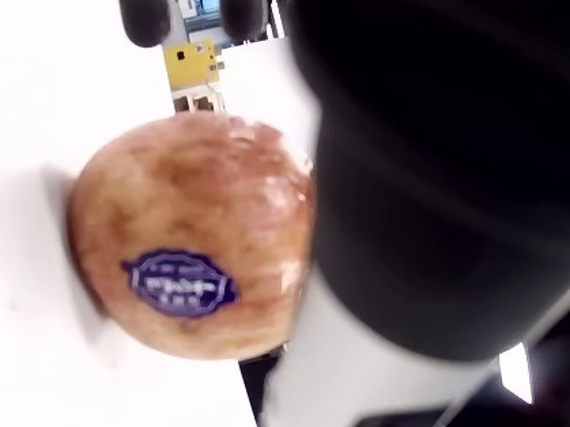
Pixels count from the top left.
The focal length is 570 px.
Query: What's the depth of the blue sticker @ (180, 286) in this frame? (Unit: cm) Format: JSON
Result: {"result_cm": 13.4}
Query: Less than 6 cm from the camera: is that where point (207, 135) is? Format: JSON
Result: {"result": false}
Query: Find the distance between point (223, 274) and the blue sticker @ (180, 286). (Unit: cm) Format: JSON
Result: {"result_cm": 1.1}
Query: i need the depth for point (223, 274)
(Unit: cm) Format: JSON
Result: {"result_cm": 13.4}
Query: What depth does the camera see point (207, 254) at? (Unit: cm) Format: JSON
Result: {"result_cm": 13.2}
